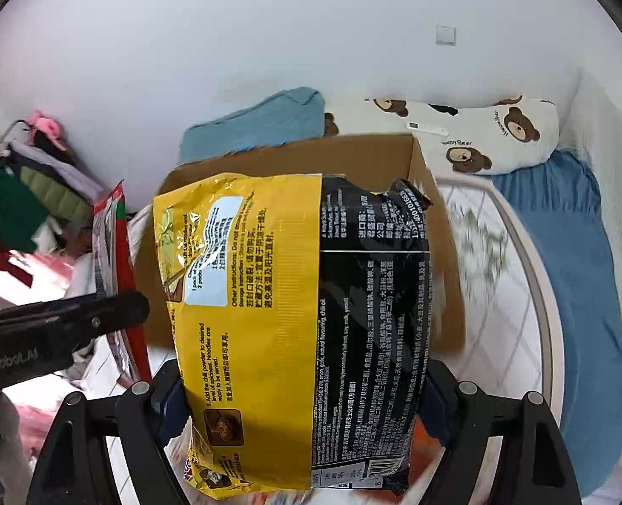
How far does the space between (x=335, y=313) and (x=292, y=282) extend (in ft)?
0.05

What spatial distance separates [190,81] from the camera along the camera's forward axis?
0.81 metres

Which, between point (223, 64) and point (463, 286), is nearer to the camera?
point (463, 286)

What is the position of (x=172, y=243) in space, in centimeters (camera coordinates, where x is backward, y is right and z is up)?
(-8.5, -4.9, 0.3)

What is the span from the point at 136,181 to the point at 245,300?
1.66m

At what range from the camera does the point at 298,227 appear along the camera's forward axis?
0.256 ft

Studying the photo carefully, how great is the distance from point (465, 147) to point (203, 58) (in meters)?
0.99

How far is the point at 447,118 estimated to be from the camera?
77.0cm

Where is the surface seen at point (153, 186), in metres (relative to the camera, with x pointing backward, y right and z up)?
(-1.361, -0.949, 0.406)

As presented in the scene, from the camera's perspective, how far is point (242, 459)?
7.4 cm

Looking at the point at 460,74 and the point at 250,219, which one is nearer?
the point at 250,219

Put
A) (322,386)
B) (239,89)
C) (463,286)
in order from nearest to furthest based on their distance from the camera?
(322,386)
(463,286)
(239,89)

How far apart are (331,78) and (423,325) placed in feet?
3.32

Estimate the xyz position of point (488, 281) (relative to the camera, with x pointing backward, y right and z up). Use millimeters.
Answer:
(-260, 211, -32)

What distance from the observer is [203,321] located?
0.08 meters

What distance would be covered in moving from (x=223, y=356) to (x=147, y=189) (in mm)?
1684

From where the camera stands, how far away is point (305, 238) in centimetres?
7.8

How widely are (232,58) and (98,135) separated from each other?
0.86m

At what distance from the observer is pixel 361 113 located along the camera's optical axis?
83.9 cm

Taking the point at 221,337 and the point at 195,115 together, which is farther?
the point at 195,115

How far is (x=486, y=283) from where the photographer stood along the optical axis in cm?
25.9

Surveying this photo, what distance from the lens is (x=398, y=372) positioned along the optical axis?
0.08 m

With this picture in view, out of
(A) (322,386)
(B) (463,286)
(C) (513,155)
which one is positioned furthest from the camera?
(C) (513,155)
